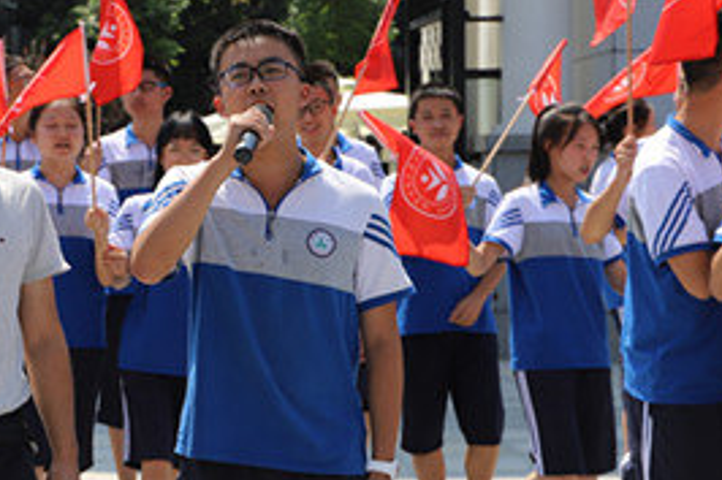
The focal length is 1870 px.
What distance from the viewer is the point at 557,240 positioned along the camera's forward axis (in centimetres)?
764

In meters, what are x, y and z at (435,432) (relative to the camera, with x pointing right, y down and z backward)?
(0.33, 0.85, -8.34)

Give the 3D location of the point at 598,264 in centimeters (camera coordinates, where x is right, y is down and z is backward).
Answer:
(96, 10, -770)

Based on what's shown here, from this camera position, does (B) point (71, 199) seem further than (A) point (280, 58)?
Yes

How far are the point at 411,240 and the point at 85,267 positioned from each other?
1764mm

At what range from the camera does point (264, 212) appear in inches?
176

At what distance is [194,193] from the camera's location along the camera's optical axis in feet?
13.8

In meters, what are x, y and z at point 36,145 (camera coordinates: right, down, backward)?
(-1.51, -0.44, -8.63)

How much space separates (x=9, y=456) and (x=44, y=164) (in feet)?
13.1

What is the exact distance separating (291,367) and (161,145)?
3505 millimetres

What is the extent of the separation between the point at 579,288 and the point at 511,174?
27.1ft

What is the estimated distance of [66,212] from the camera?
8103 millimetres

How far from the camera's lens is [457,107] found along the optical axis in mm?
8378

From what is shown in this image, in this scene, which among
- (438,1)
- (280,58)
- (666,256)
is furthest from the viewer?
(438,1)

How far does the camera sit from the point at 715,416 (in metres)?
5.67

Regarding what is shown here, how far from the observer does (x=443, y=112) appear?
8.29 m

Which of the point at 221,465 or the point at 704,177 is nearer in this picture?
the point at 221,465

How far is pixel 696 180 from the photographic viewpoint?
5.44 m

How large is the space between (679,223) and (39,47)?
45058 millimetres

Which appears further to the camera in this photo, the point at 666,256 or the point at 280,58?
the point at 666,256

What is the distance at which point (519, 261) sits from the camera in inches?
302

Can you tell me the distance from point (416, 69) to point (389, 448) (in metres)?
12.0

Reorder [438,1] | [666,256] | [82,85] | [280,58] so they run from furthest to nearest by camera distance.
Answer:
[438,1], [82,85], [666,256], [280,58]
